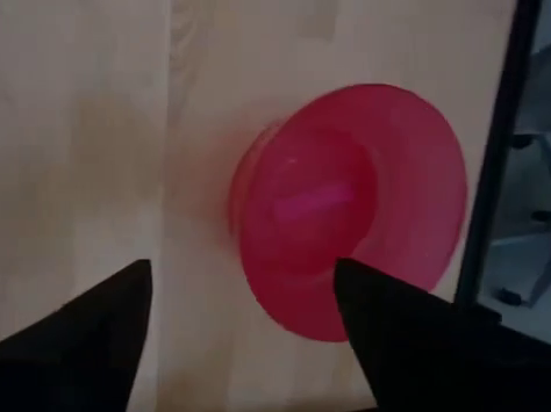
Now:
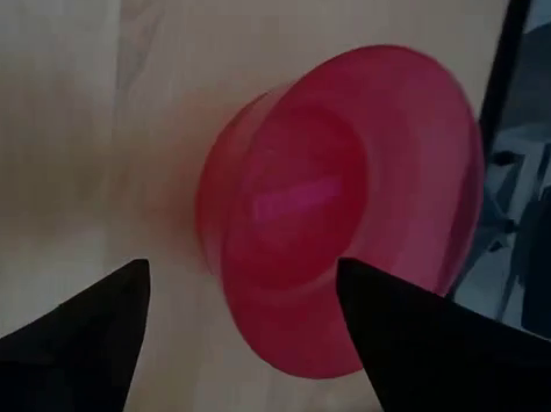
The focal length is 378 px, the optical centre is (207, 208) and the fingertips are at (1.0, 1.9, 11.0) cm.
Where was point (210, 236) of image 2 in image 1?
[236, 231]
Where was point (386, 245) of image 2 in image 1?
[393, 243]
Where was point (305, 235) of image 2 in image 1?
[321, 228]
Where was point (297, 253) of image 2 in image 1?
[315, 244]
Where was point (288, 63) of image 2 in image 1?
[304, 89]
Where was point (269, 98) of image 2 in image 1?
[280, 121]
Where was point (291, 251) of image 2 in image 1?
[309, 242]
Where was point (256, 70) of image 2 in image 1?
[275, 96]
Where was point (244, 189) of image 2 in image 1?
[262, 193]
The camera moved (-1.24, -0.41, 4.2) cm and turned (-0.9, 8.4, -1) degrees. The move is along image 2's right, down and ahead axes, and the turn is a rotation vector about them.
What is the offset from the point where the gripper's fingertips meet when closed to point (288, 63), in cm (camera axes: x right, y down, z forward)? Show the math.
Match in image 1: (304, 89)
Lens distortion: small
Without the rotation = (304, 89) rotated by (0.9, -8.4, 1) degrees = (249, 87)
Shift in x = 249 - 288 = -39 px
Pixels from centre = 249 - 207 = 42 px
Depth = (focal length * move right - pixels from centre * move ahead) / shift = (378 * (-1.24) - 42 * 4.2) / (-39) = (-468.72 - 176.4) / (-39) = -645.12 / (-39) = 16.5 cm
Right of the camera = (x - centre x) * depth / focal length = (288 - 207) * 16.5 / 378 = 3.5 cm
Down from the camera = (y - centre y) * depth / focal length = (63 - 208) * 16.5 / 378 = -6.3 cm
Offset = (right, down, depth) - fingertips = (3.5, -6.3, 16.5) - (1.0, 1.9, 11.0) = (2.5, -8.2, 5.5) cm
Would closing now pinch that exact spot? no
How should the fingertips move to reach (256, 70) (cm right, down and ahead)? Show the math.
Match in image 1: (275, 96)
Lens distortion: small
Without the rotation = (275, 96) rotated by (0.9, -8.4, 1) degrees = (221, 92)
Shift in x = 221 - 256 = -35 px
Pixels from centre = 221 - 207 = 14 px
Depth = (focal length * move right - pixels from centre * move ahead) / shift = (378 * (-1.24) - 14 * 4.2) / (-35) = (-468.72 - 58.8) / (-35) = -527.52 / (-35) = 15.1 cm
Right of the camera = (x - centre x) * depth / focal length = (256 - 207) * 15.1 / 378 = 2.0 cm
Down from the camera = (y - centre y) * depth / focal length = (70 - 208) * 15.1 / 378 = -5.5 cm
Offset = (right, down, depth) - fingertips = (2.0, -5.5, 15.1) - (1.0, 1.9, 11.0) = (1.0, -7.4, 4.1) cm
Would closing now pinch that exact spot? no
